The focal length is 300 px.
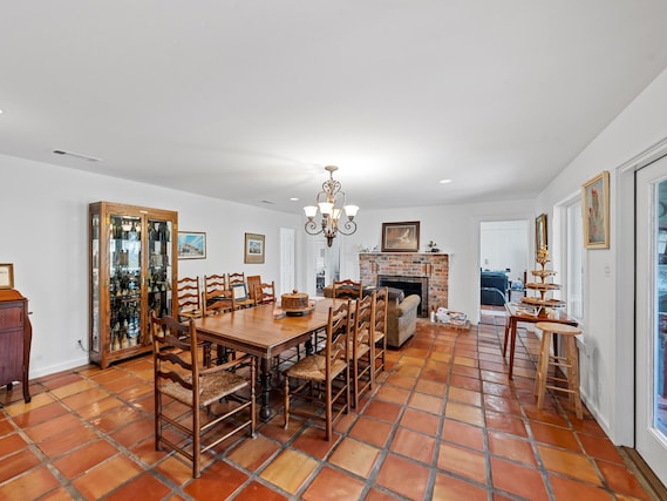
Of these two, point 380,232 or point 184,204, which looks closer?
point 184,204

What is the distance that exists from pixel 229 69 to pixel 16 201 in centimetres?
293

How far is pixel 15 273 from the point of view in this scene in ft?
9.21

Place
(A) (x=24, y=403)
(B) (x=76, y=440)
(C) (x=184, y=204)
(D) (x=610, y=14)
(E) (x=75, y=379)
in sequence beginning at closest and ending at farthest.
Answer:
(D) (x=610, y=14)
(B) (x=76, y=440)
(A) (x=24, y=403)
(E) (x=75, y=379)
(C) (x=184, y=204)

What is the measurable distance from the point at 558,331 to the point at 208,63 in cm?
318

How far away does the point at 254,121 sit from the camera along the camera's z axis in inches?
82.1

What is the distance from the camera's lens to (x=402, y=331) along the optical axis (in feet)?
13.6

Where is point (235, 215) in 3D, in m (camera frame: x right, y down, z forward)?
(-1.83, -0.65, 5.41)

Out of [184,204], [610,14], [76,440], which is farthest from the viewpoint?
[184,204]

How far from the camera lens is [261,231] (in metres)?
6.06

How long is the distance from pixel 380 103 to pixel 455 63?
489 mm

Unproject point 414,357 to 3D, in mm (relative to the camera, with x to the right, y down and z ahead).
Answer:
(1013, 1347, 3782)

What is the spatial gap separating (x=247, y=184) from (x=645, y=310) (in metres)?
3.95

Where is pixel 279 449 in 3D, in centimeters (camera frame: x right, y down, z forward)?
(-37, 135, 200)

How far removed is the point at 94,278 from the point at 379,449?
352 cm

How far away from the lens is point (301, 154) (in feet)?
9.11

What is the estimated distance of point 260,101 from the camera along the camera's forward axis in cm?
181

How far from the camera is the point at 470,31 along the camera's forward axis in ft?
4.14

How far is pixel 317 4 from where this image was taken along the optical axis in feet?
3.62

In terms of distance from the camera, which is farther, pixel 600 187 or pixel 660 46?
pixel 600 187

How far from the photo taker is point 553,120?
214 cm

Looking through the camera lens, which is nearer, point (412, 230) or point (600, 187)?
point (600, 187)

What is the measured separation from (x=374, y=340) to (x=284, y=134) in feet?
6.66
